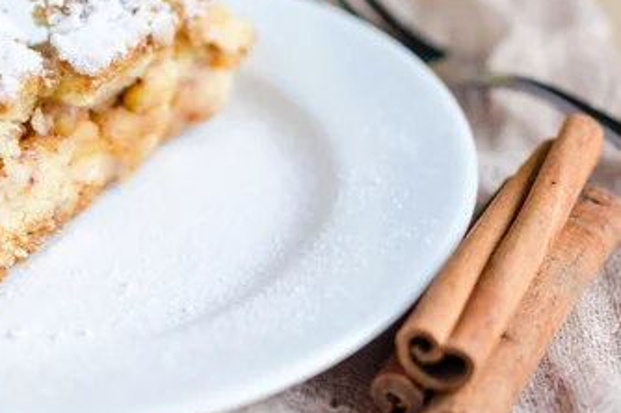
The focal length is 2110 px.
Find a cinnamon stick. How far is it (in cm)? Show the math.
Position in the image: (497, 261)
Edges: (417, 382), (592, 119)
Size in the image = √((592 − 417)² + (382 − 119)²) = 316 px
Actual size ≈ 6.4 cm
Depth = focal length × actual size ÷ size in the image = 2110 × 6.4 ÷ 316 = 42.7 cm
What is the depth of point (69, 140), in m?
0.468
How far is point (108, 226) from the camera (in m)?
0.463
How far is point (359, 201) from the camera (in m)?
0.457
